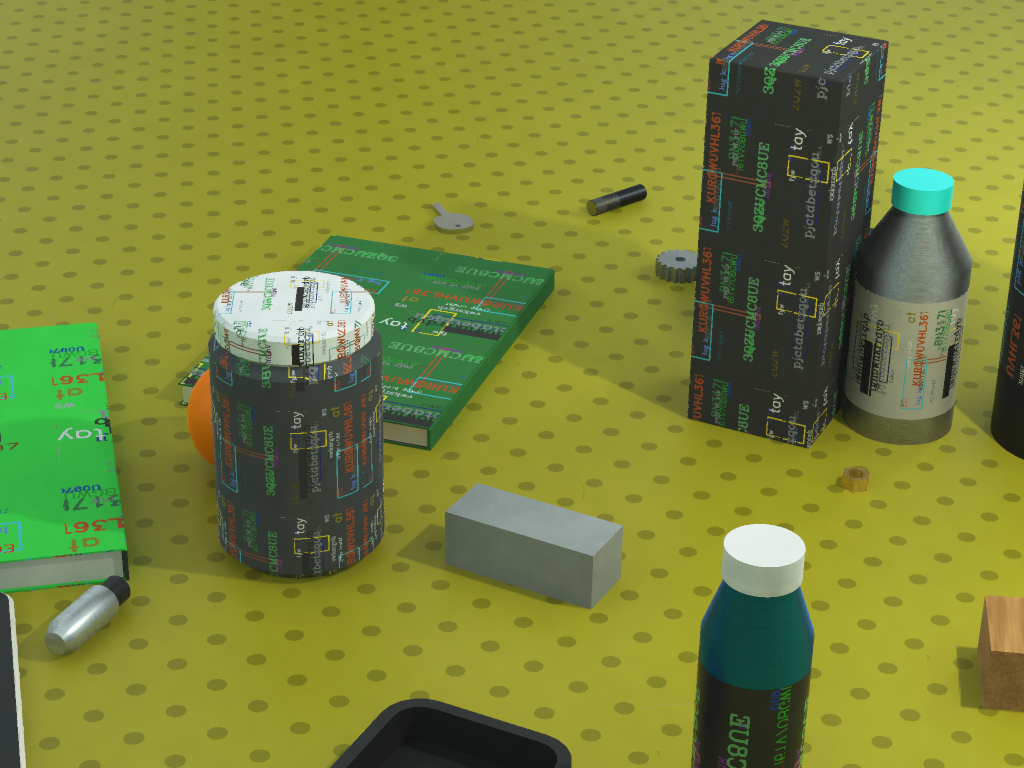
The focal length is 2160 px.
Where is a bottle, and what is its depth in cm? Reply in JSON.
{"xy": [754, 656], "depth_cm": 79.4}
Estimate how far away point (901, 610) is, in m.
0.980
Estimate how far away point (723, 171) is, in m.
1.068
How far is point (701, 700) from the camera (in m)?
0.819
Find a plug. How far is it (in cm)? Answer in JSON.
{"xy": [86, 615], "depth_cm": 93.9}
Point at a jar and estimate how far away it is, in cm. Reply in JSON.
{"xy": [297, 423], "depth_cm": 95.1}
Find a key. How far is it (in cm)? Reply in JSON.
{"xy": [451, 221], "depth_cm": 135.5}
